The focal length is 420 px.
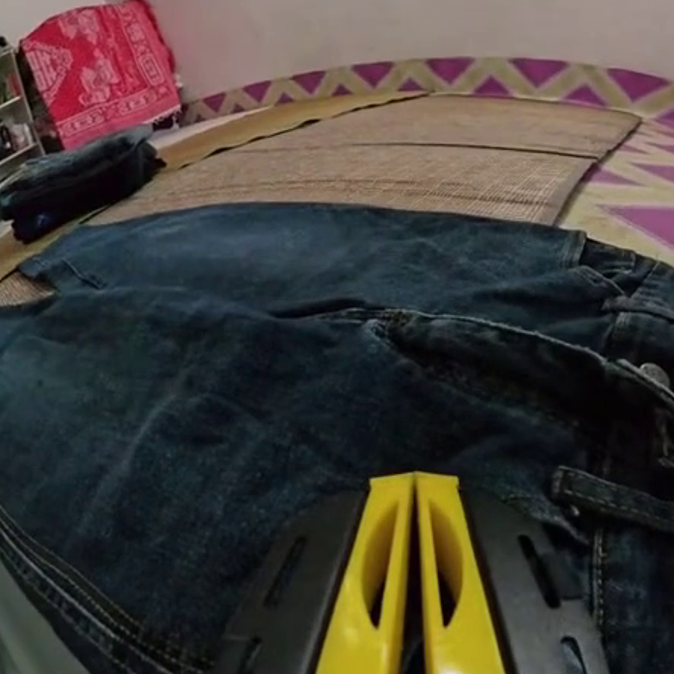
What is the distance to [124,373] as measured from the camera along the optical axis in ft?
0.963

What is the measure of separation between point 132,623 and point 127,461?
97mm

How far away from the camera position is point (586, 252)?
29.2cm

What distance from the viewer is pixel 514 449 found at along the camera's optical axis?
0.489ft

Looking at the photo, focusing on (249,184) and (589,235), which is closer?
(589,235)

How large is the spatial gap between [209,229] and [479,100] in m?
1.453

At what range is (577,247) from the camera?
0.965 feet

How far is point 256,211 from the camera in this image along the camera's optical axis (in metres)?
0.544

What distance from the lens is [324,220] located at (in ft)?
1.486

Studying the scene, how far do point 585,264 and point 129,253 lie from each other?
20.36 inches

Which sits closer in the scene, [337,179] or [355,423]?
[355,423]

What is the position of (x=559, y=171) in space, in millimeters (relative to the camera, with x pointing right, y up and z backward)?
(296, 253, -549)

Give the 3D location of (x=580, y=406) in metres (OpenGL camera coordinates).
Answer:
(0.099, -0.024, -0.153)

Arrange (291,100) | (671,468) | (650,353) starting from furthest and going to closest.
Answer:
(291,100) → (650,353) → (671,468)

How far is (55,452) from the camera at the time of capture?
0.852 ft

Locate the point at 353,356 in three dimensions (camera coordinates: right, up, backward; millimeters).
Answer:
(8, -9, -211)

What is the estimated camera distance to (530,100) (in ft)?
5.103

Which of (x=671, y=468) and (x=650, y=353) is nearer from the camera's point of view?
(x=671, y=468)

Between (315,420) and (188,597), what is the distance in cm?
9.6

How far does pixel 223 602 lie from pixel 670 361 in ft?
0.777

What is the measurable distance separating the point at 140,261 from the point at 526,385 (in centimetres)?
46.5

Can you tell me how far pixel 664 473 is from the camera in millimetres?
120

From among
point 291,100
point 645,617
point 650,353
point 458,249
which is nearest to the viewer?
point 645,617
